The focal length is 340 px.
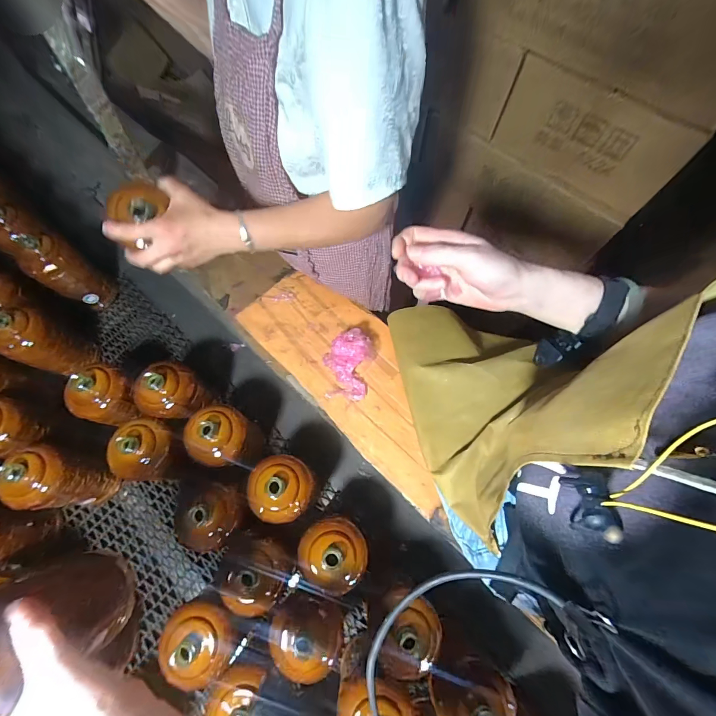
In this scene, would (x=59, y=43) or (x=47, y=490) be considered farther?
(x=59, y=43)

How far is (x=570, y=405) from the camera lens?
26.6 centimetres

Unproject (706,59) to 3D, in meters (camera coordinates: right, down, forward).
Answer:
(0.684, -0.584, 0.710)

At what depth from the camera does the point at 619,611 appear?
16.9 cm

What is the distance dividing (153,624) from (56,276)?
25.17 inches

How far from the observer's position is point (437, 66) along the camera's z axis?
87.8 centimetres

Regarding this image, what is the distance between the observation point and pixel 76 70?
1.780 ft

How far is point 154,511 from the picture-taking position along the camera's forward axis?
1.956 feet

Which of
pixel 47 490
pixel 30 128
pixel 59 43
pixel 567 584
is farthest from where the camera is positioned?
pixel 30 128

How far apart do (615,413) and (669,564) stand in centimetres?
9.0

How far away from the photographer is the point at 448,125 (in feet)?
3.541

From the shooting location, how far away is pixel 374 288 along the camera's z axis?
2.457ft

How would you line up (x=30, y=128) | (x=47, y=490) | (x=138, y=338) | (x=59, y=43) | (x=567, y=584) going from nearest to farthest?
(x=567, y=584), (x=47, y=490), (x=59, y=43), (x=138, y=338), (x=30, y=128)

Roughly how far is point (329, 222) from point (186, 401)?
35.0 centimetres

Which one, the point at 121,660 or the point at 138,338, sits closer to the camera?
the point at 121,660

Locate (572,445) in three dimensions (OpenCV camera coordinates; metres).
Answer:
(0.148, 0.062, 0.237)

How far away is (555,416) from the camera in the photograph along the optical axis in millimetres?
269

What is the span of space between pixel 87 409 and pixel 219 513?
0.273 m

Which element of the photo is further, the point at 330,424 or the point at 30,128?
the point at 30,128

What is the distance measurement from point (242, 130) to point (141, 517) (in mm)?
662

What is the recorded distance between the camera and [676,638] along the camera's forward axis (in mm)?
143

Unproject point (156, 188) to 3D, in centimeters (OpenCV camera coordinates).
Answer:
(-26.6, -22.1, 44.7)

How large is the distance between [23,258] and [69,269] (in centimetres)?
7.0
